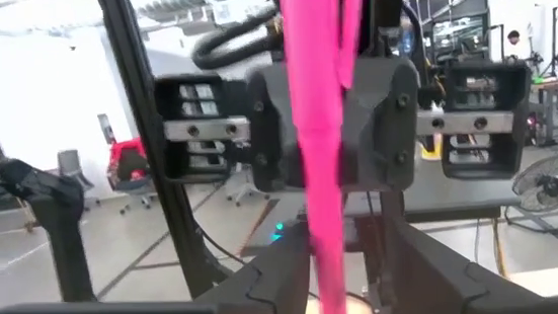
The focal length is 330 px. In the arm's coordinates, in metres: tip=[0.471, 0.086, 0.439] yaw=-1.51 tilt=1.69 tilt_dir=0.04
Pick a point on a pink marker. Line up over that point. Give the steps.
Pink marker: at (320, 68)
Going straight down, the gripper lands at: (352, 234)
Error right in the image ≈ -0.003 m
Error up in the image ≈ -0.025 m, ignoring height (the point only appears above the landing spot because of the viewpoint)
Image right, in the arm's axes = (cos(yaw), sin(yaw)) = (cos(-1.51), sin(-1.51)) = (0.061, -0.998)
Image up, in the arm's axes = (-sin(yaw), cos(yaw)) = (0.998, 0.061)
Move = error right · image right + error up · image up = -0.003 · (0.061, -0.998) + (-0.025) · (0.998, 0.061) = (-0.025, 0.001) m
Target = tip + move = (0.471, 0.086) + (-0.025, 0.001) = (0.446, 0.087) m
Distance to move = √((-0.025)² + 0.001²) = 0.025 m
Already lined up (within 0.02 m)? 0.025 ≥ 0.02, so no
